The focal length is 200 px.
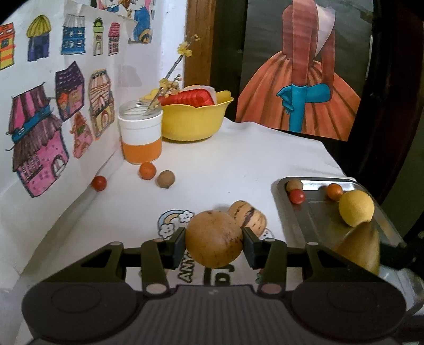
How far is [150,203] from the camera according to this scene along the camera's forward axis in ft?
0.91

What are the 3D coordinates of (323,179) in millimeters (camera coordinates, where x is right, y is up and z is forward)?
(210, 9, 335)

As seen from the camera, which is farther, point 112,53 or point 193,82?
point 193,82

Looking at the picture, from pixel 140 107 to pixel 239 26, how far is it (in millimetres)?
567

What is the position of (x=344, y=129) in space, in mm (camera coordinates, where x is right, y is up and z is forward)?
(652, 271, 793)

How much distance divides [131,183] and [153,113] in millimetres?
125

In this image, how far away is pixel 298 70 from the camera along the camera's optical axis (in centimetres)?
65.6

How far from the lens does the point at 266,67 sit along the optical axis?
2.167 feet

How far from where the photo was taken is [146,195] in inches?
11.46

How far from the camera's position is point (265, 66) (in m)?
0.66

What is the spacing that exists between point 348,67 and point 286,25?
338mm

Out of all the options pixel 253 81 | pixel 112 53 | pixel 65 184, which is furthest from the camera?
pixel 253 81

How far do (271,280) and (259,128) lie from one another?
540 millimetres

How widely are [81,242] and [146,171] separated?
0.16 m

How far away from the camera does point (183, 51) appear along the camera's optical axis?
31.4cm

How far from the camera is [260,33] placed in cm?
57.4

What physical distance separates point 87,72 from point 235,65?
619 millimetres

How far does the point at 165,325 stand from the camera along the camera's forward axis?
0.136 feet

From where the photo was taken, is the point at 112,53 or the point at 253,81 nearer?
the point at 112,53

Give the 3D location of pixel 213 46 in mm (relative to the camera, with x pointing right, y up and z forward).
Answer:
(-1, 405, 477)

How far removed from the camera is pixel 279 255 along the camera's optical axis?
0.278 ft

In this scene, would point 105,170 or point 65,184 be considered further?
point 105,170

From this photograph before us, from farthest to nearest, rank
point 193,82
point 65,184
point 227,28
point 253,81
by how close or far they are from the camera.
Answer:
point 253,81, point 227,28, point 193,82, point 65,184
